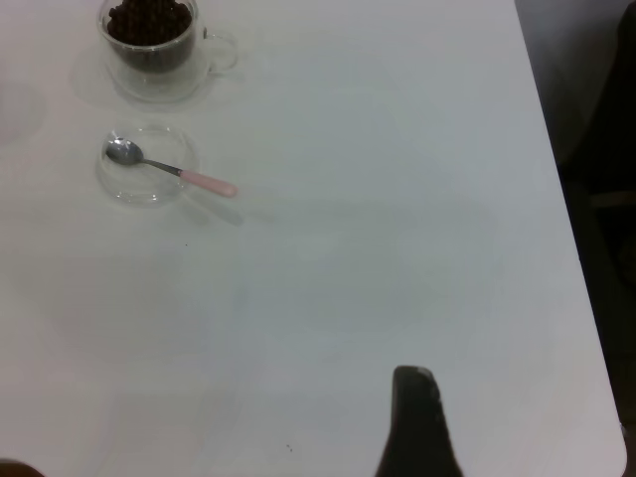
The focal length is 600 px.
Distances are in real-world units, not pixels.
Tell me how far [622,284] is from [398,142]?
0.434 meters

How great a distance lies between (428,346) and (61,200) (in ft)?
1.088

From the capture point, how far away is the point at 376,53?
2.034 feet

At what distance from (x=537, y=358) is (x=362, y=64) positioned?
32.8cm

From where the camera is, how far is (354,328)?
48.2 centimetres

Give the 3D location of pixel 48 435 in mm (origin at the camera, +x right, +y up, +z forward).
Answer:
(-188, -136, 433)

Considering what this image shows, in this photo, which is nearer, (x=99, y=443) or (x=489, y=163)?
(x=99, y=443)

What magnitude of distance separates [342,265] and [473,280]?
110 mm

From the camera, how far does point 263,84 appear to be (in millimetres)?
593

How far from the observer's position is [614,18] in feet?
2.674

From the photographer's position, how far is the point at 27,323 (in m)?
0.471

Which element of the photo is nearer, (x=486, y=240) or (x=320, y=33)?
(x=486, y=240)

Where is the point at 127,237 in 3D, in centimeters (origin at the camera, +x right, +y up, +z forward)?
(-15.5, 0.6, 50.9)

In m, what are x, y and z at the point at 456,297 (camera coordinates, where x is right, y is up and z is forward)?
(0.118, -0.044, 0.499)

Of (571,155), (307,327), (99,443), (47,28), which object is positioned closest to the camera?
(99,443)

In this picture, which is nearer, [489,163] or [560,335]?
[560,335]

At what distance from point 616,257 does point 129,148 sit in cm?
65.6

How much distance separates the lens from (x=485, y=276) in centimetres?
50.9

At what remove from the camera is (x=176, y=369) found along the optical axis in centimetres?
46.0

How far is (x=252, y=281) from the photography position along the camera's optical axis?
0.496m

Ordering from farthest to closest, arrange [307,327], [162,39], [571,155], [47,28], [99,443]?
[571,155] → [47,28] → [162,39] → [307,327] → [99,443]

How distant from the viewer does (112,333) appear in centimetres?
47.0

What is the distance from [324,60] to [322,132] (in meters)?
0.091
